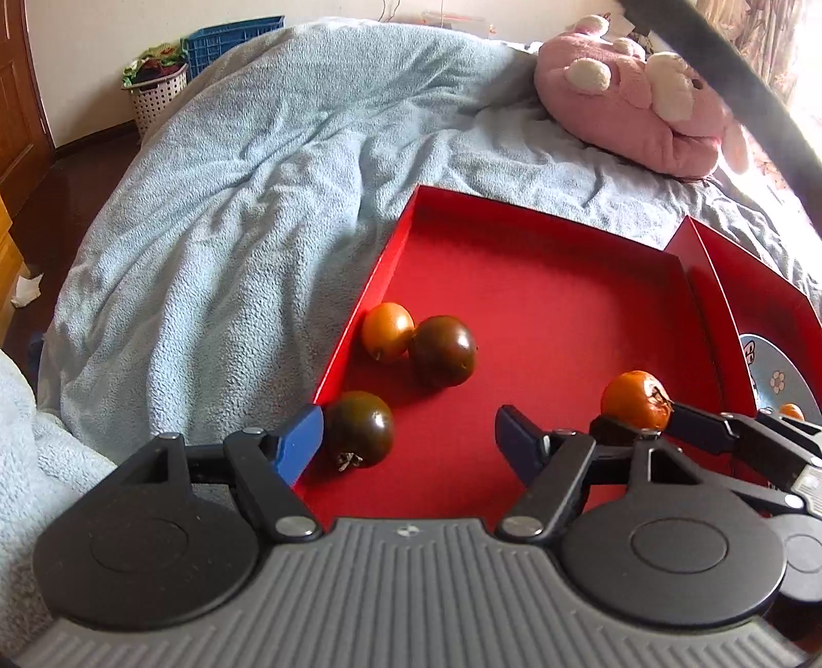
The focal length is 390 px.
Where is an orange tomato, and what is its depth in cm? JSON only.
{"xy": [387, 332], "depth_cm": 21.4}
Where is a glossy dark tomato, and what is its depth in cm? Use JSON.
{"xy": [361, 429], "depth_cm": 16.9}
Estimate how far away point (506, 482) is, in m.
0.191
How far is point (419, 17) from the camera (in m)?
1.516
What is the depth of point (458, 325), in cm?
21.3
